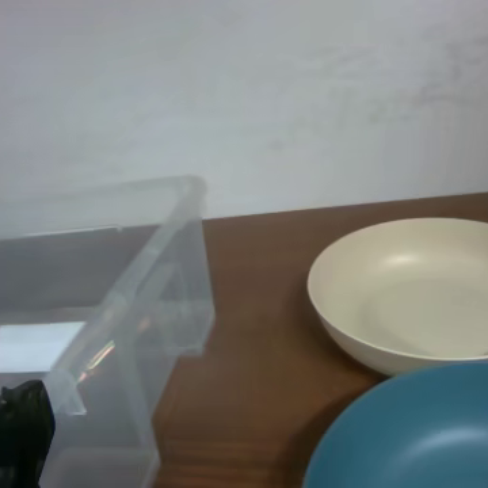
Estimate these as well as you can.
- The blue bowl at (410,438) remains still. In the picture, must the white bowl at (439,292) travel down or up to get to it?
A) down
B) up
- A)
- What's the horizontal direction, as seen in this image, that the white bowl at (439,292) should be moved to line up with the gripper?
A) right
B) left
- B)
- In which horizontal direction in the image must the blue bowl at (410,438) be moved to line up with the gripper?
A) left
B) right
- A)
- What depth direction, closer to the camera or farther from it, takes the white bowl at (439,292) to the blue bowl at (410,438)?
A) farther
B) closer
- B)
